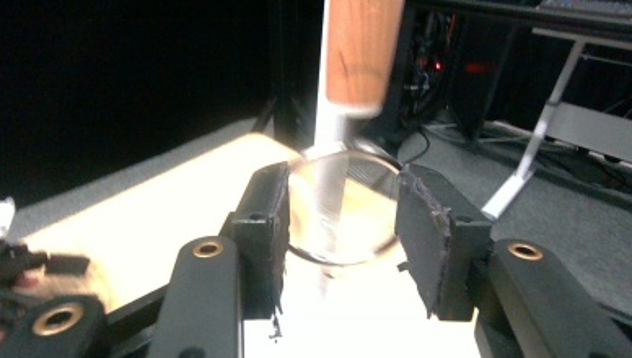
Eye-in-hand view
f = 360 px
[INFO] lens-to-point at column 456, row 243 distance (centimeters): 7
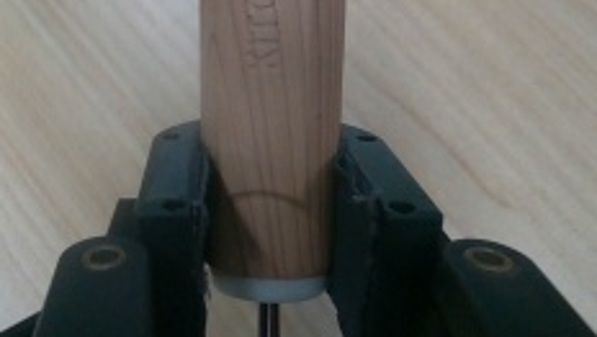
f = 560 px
[INFO] lens-to-point at column 340, row 52 distance (centimeters): 9
